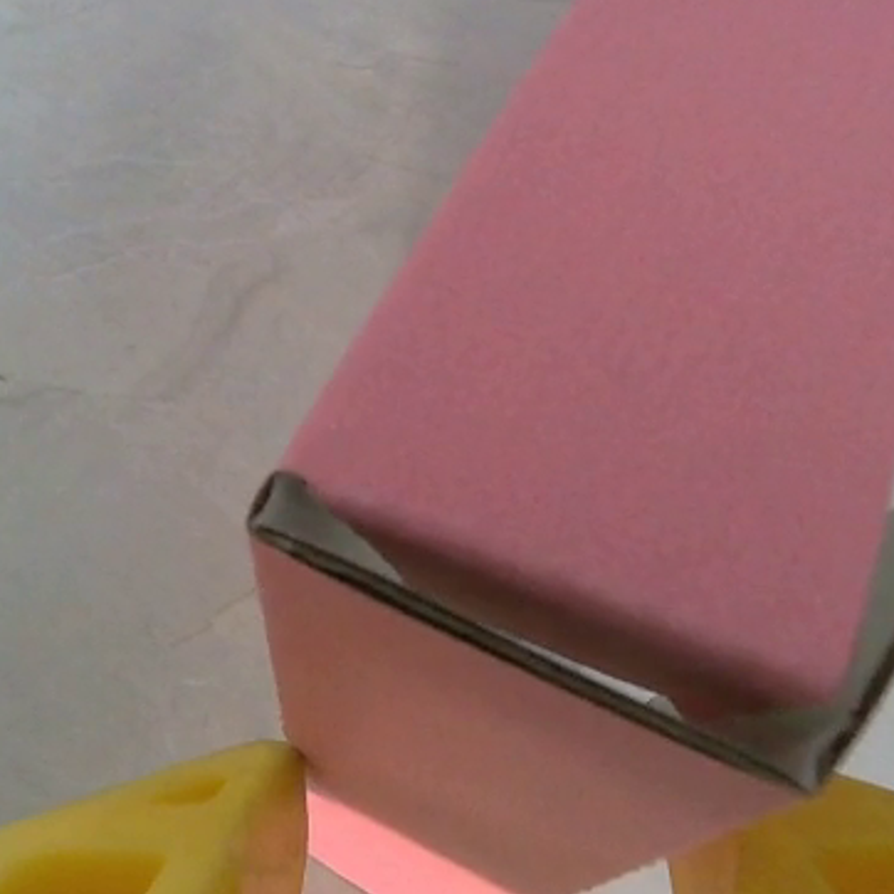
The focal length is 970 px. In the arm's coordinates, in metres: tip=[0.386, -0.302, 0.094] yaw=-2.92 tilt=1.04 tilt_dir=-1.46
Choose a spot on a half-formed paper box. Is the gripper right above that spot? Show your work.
Half-formed paper box: at (581, 492)
Spot straight below the gripper: (485, 794)
Gap right in the picture ~ -0.004 m
Gap up in the picture ~ 0.005 m
Picture right, in the arm's axes = (cos(yaw), sin(yaw)) = (cos(-2.92), sin(-2.92)) = (-0.976, -0.220)
Picture up, in the arm's axes = (-sin(yaw), cos(yaw)) = (0.220, -0.976)
Move = gap right * picture right + gap up * picture up = -0.004 * (-0.976, -0.220) + 0.005 * (0.220, -0.976) = (0.005, -0.004) m
New position = tip + move = (0.386, -0.302) + (0.005, -0.004) = (0.391, -0.306) m
Distance to move = sqrt(0.005**2 + (-0.004)**2) = 0.006 m
Lined up (within 0.02 m)? 0.006 < 0.02, so yes
